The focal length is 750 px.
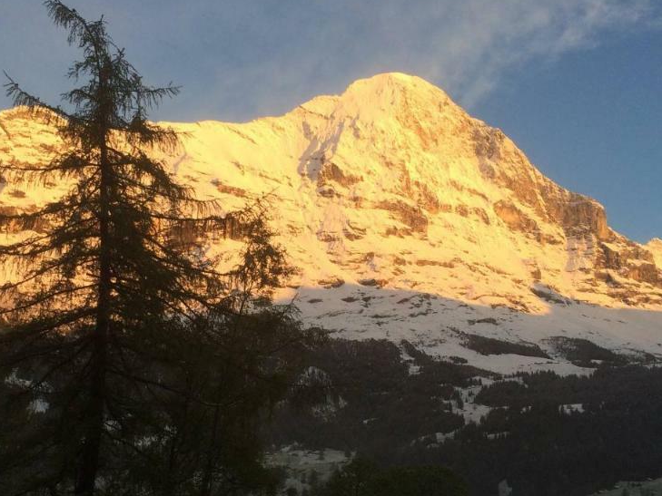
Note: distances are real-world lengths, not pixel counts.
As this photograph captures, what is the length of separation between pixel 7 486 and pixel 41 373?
96.1 inches

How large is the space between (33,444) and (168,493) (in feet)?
9.10

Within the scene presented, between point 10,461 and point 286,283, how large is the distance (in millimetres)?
7995

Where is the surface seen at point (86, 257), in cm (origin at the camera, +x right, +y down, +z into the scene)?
(-441, 16, 1324)

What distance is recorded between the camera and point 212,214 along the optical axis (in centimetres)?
1551

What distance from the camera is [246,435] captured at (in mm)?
15859

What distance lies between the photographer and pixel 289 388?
15.7 metres

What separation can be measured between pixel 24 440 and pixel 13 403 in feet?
2.60

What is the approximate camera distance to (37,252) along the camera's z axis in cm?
1355

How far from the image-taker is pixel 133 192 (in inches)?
555

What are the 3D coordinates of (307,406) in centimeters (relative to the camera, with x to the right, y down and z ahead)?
(-54, 362, 1673)

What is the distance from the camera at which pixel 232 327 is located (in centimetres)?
1524

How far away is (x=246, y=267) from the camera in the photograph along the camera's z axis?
1637cm

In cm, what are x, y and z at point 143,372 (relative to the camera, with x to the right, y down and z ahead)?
(-379, 252, 1475)

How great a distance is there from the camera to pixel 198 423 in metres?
14.8

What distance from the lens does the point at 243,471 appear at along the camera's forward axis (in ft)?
51.6

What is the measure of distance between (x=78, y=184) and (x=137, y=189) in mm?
1133

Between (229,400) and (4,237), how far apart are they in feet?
19.8
